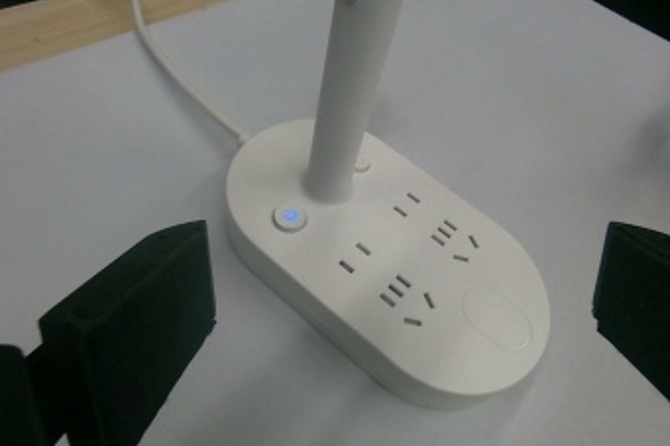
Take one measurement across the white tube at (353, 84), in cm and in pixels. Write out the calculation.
Real size ≈ 2.1 cm
Opposite edges: (322, 77), (375, 90)
Apparent size = √((375 − 322)² + (90 − 77)²) = 55 px
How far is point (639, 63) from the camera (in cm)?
43.7
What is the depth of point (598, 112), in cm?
36.8
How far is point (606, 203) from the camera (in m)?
0.303
